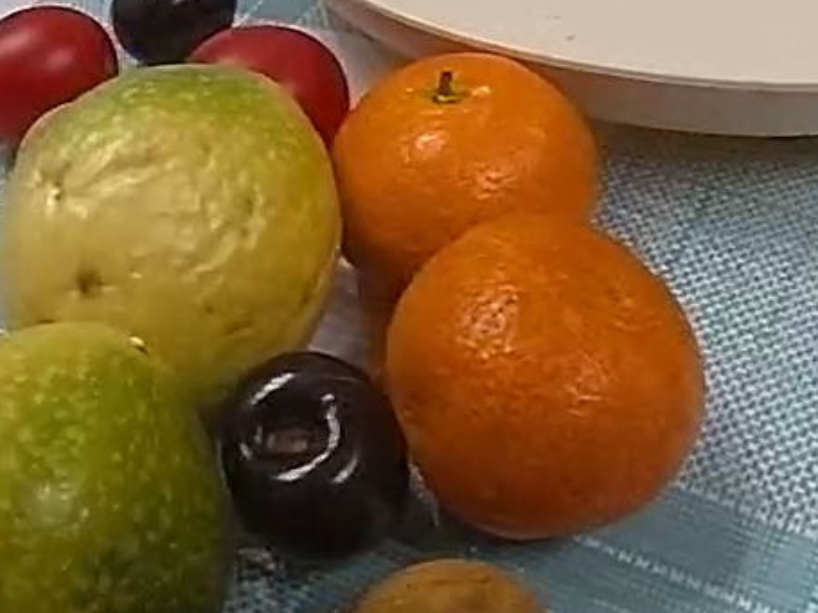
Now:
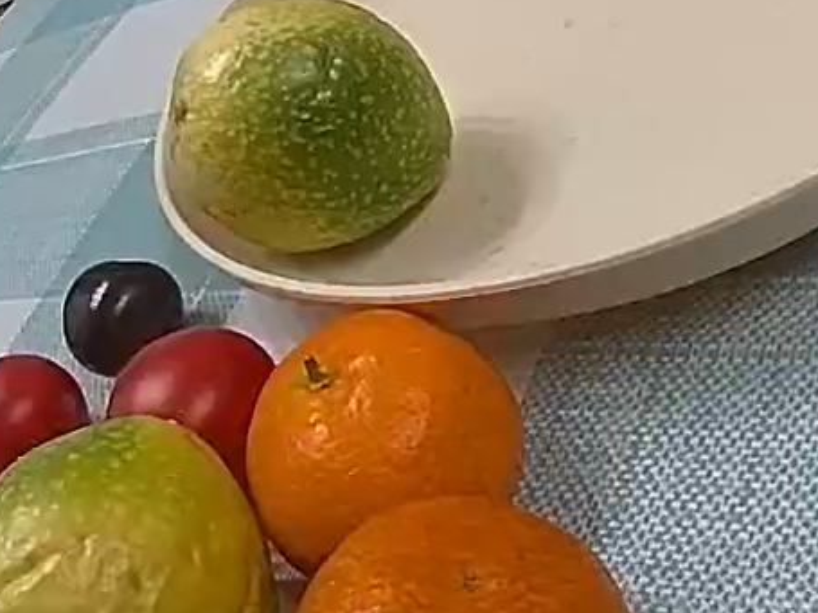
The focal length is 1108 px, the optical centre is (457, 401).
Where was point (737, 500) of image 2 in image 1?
[764, 322]
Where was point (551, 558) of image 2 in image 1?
[664, 299]
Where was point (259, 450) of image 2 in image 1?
[358, 143]
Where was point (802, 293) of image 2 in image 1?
out of view
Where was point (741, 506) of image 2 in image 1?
[767, 327]
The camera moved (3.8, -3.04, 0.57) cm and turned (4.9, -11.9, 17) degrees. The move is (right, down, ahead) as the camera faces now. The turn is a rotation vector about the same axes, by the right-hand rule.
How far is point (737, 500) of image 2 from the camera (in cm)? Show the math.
In image 1: (764, 322)
Lens distortion: too large to triangulate
Depth ≈ 14.8 cm
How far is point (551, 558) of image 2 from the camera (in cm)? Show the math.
In image 1: (664, 299)
Lens distortion: small
Corrected for the turn = (664, 299) rotated by (-4.9, 11.9, -17) degrees = (882, 296)
Parallax in x = 882 − 551 = 331 px
Pixels from centre = 882 − 457 = 425 px
Depth = (focal length × move right − pixels from centre × move ahead) / parallax = (1108 × 3.8 − 425 × 0.57) / 331 = (4210.4 − 242.25) / 331 = 3968.15 / 331 = 12.0 cm
